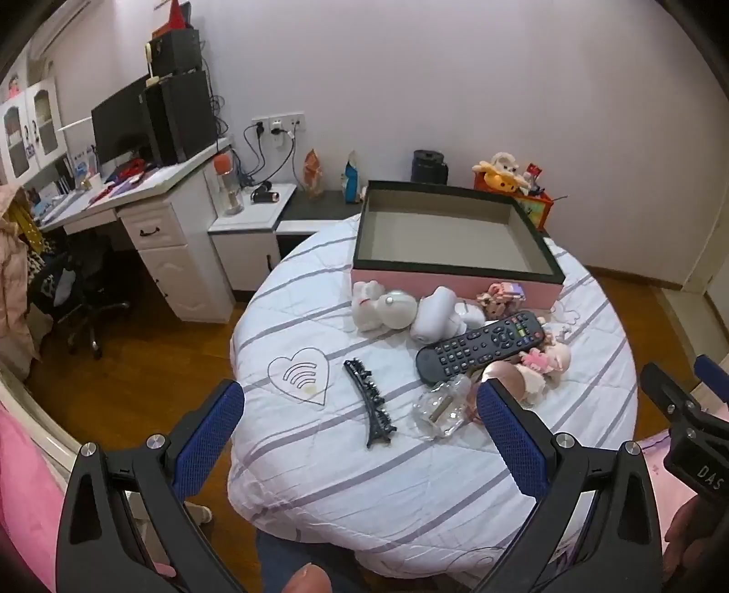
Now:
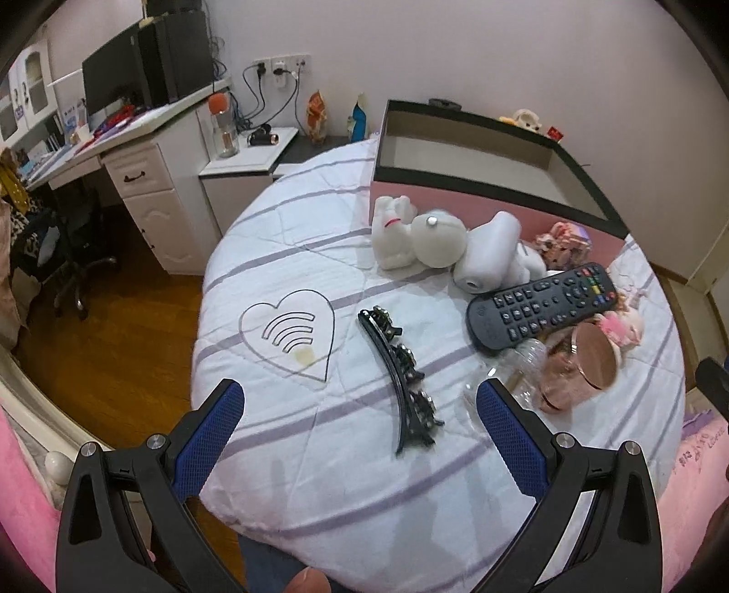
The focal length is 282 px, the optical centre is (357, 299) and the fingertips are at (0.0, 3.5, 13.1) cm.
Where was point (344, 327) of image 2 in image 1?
[335, 371]
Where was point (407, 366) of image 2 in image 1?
[374, 395]
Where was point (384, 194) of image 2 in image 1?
[359, 280]
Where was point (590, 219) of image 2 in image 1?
[526, 275]
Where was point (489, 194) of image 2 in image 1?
[437, 271]
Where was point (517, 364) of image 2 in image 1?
[448, 391]
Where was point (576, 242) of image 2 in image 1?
[508, 297]
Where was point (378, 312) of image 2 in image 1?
[356, 361]
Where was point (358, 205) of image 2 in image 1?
[344, 282]
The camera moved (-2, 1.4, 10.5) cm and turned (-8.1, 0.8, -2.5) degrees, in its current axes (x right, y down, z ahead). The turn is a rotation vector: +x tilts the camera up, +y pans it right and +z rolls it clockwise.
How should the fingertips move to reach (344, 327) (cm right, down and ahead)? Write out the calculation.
In image 1: (335, 371)
Lens distortion: small
Corrected for the turn = (335, 371) rotated by (8.1, -0.8, 2.5) degrees = (329, 329)
Disparity in x = 329 - 344 = -15 px
Pixels from centre = 329 - 357 = -28 px
Depth = (focal length * move right - pixels from centre * move ahead) / disparity = (282 * (-2) - (-28) * 10.5) / (-15) = (-564 - (-294)) / (-15) = -270 / (-15) = 18.0 cm
Right of the camera = (x - centre x) * depth / focal length = (344 - 357) * 18.0 / 282 = -0.8 cm
Down from the camera = (y - centre y) * depth / focal length = (327 - 299) * 18.0 / 282 = 1.8 cm
From the fingertips = (right, down, depth) - fingertips = (-0.8, 1.8, 18.0) - (0.0, 3.5, 13.1) = (-0.8, -1.7, 4.9) cm
If I closed now, would that point be between the fingertips? no
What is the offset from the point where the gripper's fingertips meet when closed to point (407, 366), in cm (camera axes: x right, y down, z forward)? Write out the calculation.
In image 1: (374, 395)
Lens distortion: small
Corrected for the turn = (374, 395) rotated by (8.1, -0.8, 2.5) degrees = (366, 353)
Disparity in x = 366 - 407 = -41 px
Pixels from centre = 366 - 357 = 9 px
Depth = (focal length * move right - pixels from centre * move ahead) / disparity = (282 * (-2) - 9 * 10.5) / (-41) = (-564 - 94.5) / (-41) = -658.5 / (-41) = 16.1 cm
Right of the camera = (x - centre x) * depth / focal length = (407 - 357) * 16.1 / 282 = 2.9 cm
Down from the camera = (y - centre y) * depth / focal length = (366 - 299) * 16.1 / 282 = 3.8 cm
From the fingertips = (right, down, depth) - fingertips = (2.9, 3.8, 16.1) - (0.0, 3.5, 13.1) = (2.9, 0.3, 3.0) cm
If I closed now, would that point be between the fingertips? no
